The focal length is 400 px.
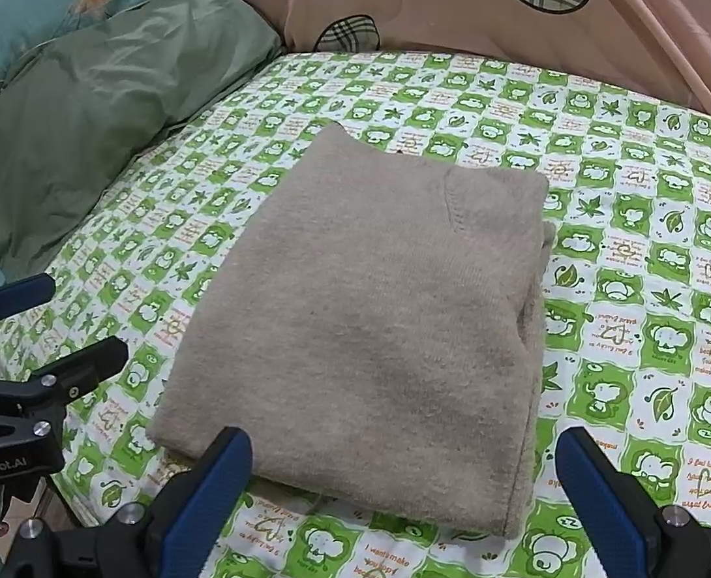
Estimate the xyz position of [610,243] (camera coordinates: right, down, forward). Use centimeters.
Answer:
(20.7, -4.1, 28.0)

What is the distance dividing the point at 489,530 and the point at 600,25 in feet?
1.758

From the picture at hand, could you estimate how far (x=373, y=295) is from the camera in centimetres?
22.4

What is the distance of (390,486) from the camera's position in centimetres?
17.2

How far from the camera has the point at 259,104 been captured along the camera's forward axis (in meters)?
0.540

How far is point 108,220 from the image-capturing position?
46.7cm

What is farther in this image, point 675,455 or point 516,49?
point 516,49

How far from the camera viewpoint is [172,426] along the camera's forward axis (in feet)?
0.736

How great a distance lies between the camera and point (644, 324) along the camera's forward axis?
219 millimetres

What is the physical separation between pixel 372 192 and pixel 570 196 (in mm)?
188

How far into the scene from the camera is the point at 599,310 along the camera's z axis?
0.783 feet

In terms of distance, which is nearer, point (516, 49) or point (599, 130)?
point (599, 130)

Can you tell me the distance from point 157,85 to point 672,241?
68.9 cm

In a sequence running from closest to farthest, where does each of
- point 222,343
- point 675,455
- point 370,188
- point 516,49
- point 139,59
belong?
point 675,455 < point 222,343 < point 370,188 < point 516,49 < point 139,59

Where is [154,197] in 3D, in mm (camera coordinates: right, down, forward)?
(-262, -121, 467)

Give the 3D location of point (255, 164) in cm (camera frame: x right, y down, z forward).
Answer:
(-12.2, -15.0, 45.8)

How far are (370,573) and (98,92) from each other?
66.3 centimetres

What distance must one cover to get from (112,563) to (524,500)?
0.154 m

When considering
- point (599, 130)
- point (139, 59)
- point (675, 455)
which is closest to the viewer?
point (675, 455)

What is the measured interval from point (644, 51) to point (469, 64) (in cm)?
23.8

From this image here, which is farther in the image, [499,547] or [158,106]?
[158,106]

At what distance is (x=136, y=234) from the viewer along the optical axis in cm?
42.6

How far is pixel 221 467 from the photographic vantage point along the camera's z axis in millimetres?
98
